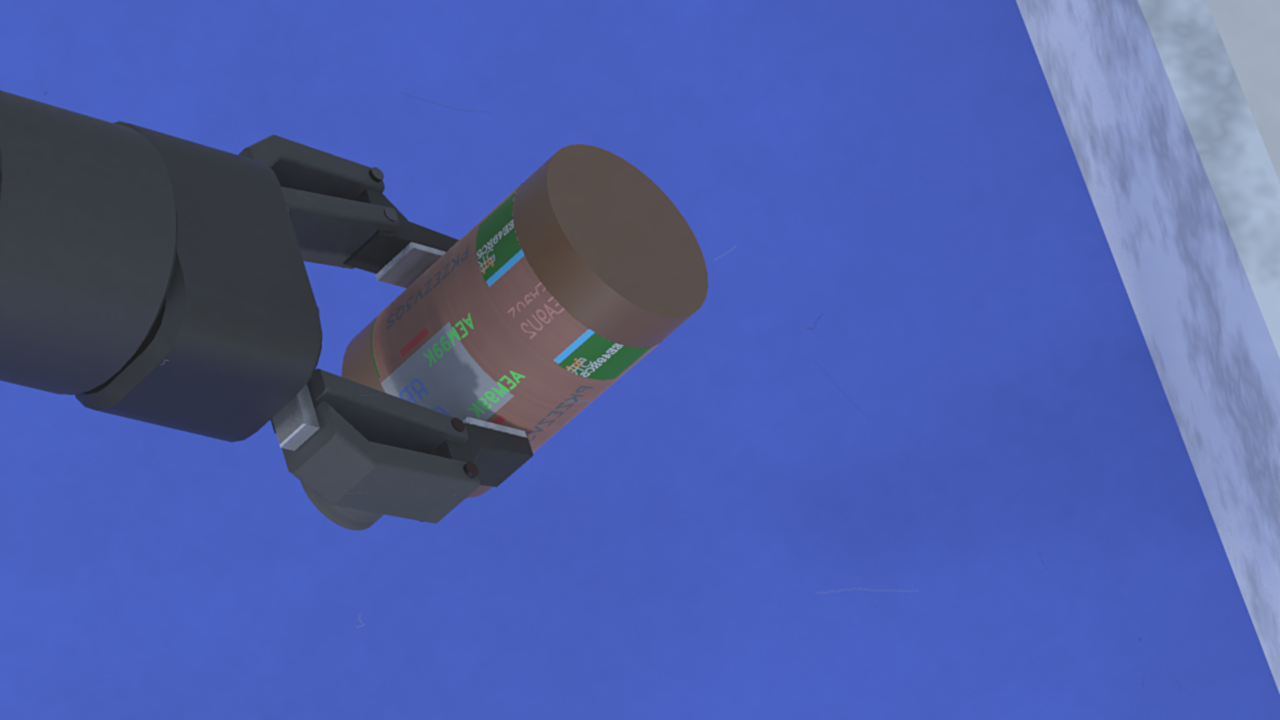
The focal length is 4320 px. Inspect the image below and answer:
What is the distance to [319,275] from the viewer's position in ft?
4.663

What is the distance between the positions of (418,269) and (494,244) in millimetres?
52

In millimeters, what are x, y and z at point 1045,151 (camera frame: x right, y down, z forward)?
(136, -70, 1444)

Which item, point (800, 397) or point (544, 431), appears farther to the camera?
point (800, 397)

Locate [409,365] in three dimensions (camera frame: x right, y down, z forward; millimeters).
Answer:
(-65, 2, 1224)

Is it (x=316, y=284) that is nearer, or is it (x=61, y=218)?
(x=61, y=218)

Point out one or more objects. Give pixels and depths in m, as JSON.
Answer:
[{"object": "bottle", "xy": [536, 304], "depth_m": 1.198}]

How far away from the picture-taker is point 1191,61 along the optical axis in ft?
4.287

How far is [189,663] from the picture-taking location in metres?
1.358

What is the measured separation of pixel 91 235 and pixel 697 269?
0.198 m

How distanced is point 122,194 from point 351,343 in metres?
0.150

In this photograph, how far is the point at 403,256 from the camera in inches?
49.02

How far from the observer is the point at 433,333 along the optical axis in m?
1.218

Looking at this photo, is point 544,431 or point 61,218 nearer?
point 61,218

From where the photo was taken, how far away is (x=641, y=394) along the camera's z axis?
140.2 centimetres

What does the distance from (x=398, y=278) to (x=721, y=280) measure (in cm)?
19.3

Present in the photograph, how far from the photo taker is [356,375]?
1238 mm

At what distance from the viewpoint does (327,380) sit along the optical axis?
1.171 metres
